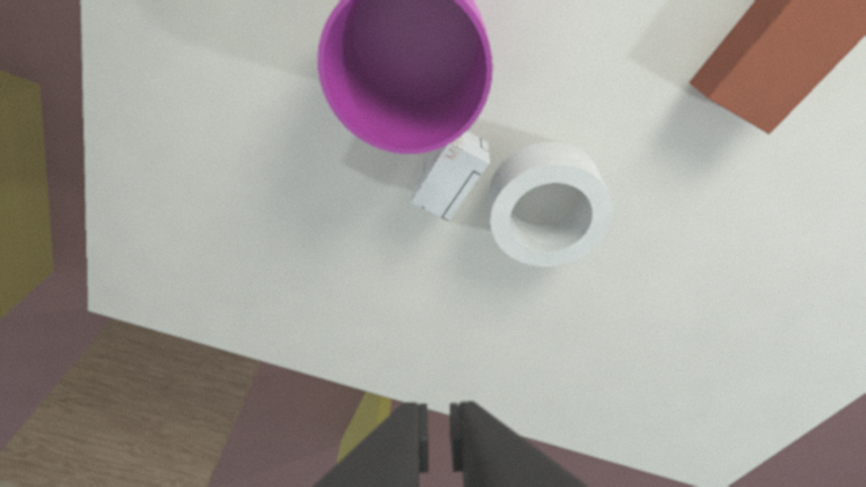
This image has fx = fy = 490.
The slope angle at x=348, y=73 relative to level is 88 deg.
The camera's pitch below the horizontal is 55 deg.
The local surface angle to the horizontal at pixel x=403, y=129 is 89 deg.
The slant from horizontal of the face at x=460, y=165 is 0 deg.
